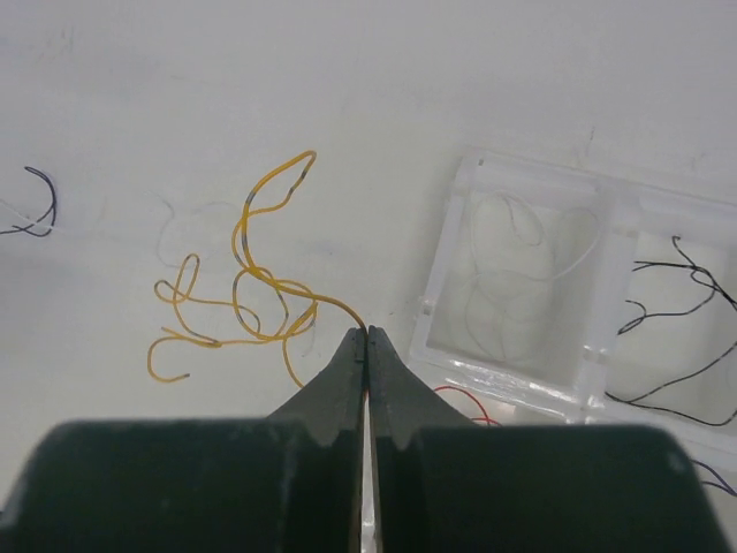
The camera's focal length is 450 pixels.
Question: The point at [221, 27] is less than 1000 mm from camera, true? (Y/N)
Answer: Y

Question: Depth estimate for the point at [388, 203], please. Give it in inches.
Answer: about 16.2 in

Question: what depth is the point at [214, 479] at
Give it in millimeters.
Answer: about 31 mm

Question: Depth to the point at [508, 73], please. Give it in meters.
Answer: about 0.416 m

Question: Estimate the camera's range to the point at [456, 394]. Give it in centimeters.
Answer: about 37.2 cm

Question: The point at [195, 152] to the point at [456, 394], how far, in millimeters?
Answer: about 334 mm

